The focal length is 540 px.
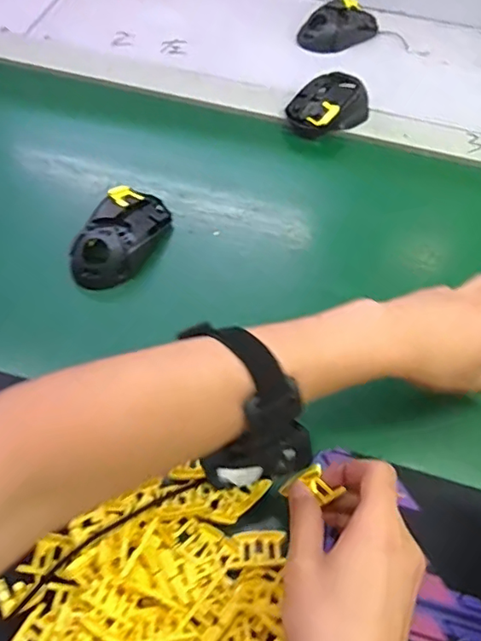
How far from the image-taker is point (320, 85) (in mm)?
652

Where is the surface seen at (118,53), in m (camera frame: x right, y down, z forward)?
(-0.161, -0.352, 0.729)

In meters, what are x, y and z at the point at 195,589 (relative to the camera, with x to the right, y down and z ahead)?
(-0.030, 0.180, 0.359)

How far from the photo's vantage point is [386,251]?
0.755 metres

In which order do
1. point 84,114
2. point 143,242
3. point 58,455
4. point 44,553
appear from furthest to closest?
1. point 84,114
2. point 143,242
3. point 44,553
4. point 58,455

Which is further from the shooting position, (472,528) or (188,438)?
(472,528)

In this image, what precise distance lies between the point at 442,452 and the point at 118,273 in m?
0.326

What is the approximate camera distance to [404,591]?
287mm

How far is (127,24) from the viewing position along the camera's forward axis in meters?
0.760

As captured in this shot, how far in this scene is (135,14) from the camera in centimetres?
77.1

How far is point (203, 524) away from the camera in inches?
15.20

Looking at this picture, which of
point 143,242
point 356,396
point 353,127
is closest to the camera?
point 356,396

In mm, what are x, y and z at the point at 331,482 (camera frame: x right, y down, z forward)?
(61, 109, 361)

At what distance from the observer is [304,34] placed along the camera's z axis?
737 millimetres

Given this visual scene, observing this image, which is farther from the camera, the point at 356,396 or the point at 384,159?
the point at 384,159

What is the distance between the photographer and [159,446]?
0.911ft

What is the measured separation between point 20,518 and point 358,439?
0.904 ft

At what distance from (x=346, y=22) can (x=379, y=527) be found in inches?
26.57

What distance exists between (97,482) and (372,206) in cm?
56.8

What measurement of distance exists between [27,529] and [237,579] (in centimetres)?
17.1

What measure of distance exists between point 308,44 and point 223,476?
0.627 metres

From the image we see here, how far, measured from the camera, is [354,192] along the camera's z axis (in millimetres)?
713

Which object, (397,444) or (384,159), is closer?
(397,444)
